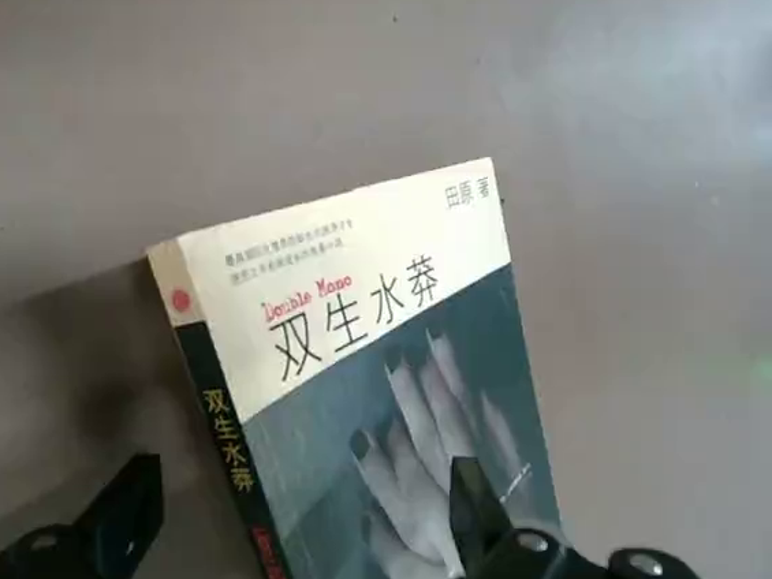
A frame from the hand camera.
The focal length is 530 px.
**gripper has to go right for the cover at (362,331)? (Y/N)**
Y

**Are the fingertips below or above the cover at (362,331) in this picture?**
below

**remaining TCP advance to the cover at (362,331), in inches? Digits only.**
0.9

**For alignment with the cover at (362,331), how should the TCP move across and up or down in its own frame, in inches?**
right 0.6 / up 1.4

